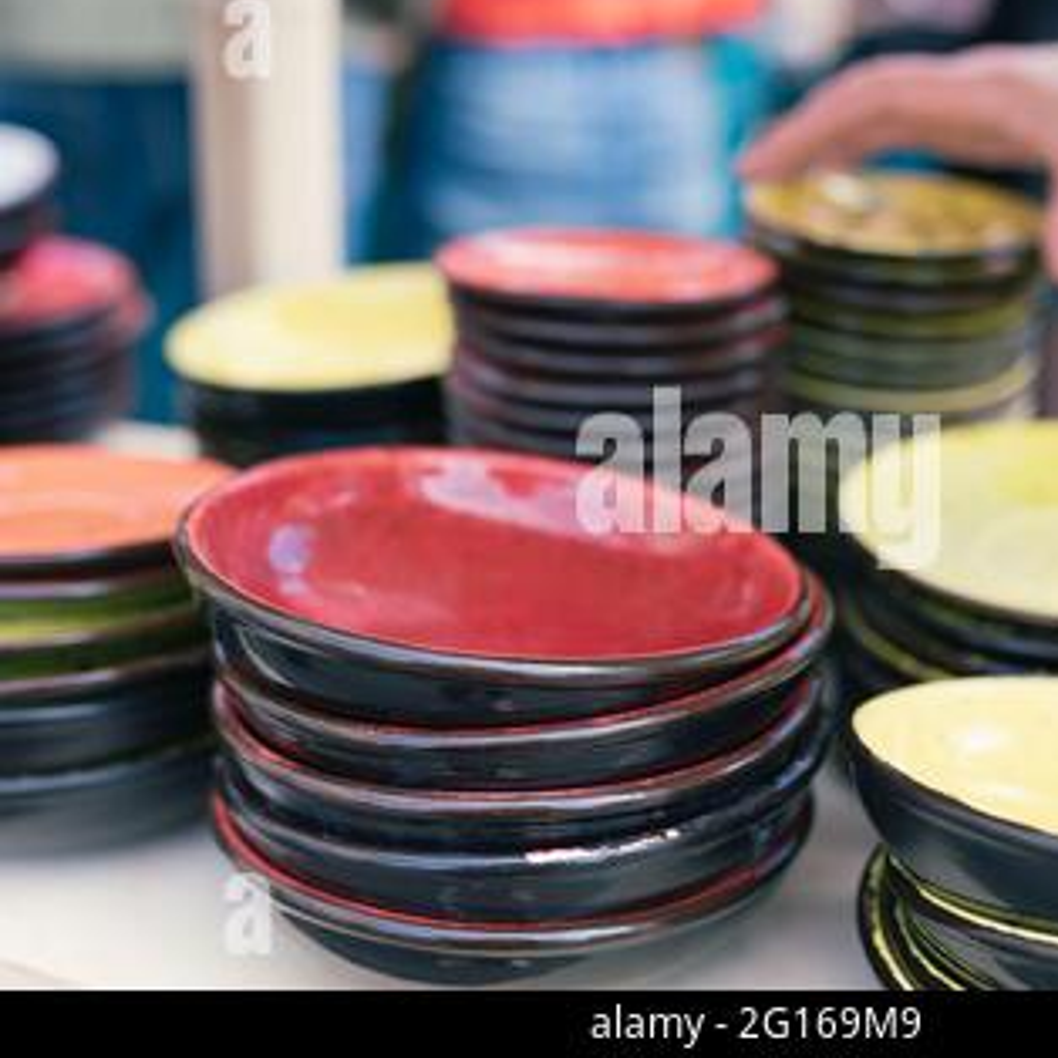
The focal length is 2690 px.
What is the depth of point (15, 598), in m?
0.603
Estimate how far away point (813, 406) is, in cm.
74.5
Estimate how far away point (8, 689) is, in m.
0.596
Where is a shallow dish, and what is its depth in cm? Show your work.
Position in the image: (476, 550)
Edge pixels: (180, 537), (800, 598)
Size in the image = sqrt((800 - 180)^2 + (598 - 537)^2) = 623 px
Actual size: about 14.3 cm
Distance from the camera = focal length * actual size / size in the image = 2690 * 14.3 / 623 = 61.7 cm
